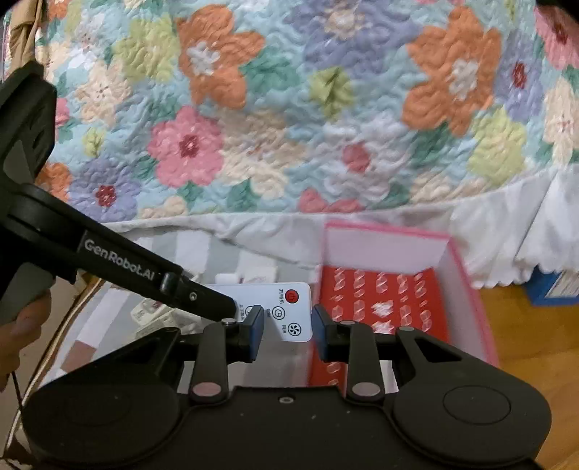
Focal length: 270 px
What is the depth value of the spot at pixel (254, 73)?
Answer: 30.6 centimetres.
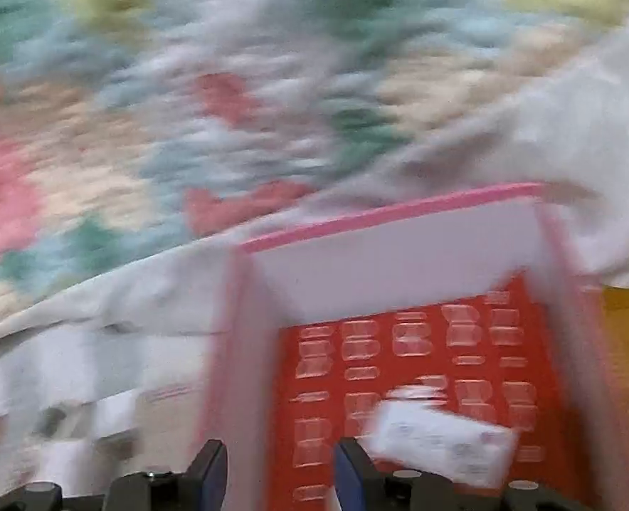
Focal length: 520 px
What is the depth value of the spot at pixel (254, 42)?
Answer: 25.9 centimetres.
